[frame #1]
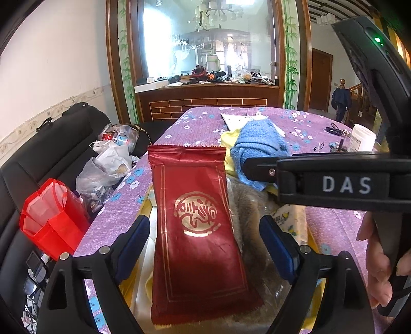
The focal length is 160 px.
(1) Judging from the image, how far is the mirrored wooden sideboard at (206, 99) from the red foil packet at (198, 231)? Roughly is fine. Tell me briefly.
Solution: roughly 120 cm
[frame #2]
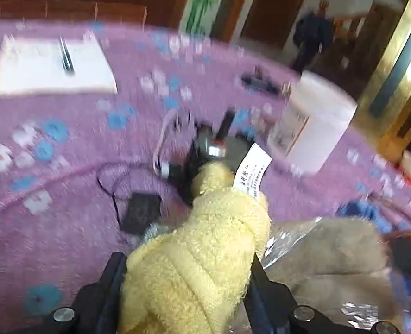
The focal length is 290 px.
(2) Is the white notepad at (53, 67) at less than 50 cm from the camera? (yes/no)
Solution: Yes
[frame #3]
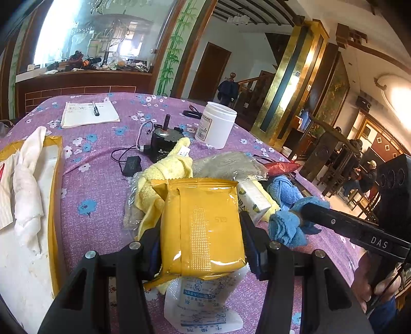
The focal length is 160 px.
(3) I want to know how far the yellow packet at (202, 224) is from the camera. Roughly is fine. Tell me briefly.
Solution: The depth is 9 cm.
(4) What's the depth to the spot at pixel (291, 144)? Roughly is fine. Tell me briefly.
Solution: It's roughly 253 cm from the lens.
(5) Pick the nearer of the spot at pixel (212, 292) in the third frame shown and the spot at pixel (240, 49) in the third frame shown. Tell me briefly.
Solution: The spot at pixel (212, 292) in the third frame shown, by the look of it.
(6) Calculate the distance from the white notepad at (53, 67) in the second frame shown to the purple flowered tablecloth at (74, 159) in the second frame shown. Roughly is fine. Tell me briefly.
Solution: The distance is about 21 cm.
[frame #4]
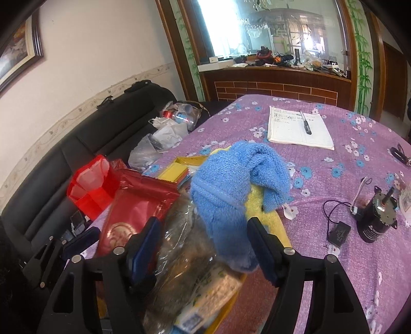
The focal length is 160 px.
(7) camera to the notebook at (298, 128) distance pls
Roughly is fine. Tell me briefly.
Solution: I'd say 35 cm.
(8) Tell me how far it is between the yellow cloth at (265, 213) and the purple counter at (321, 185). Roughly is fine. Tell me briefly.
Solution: Somewhere around 15 cm.
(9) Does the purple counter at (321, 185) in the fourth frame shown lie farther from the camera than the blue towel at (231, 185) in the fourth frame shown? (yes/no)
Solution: Yes
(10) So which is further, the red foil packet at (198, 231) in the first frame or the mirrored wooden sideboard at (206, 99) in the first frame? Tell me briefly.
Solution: It's the mirrored wooden sideboard.
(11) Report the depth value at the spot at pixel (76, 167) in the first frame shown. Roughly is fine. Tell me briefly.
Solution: About 73 cm.
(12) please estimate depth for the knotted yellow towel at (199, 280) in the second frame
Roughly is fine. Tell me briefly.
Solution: It's 9 cm away.
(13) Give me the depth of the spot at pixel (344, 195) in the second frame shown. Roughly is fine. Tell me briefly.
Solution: Estimated at 35 cm.
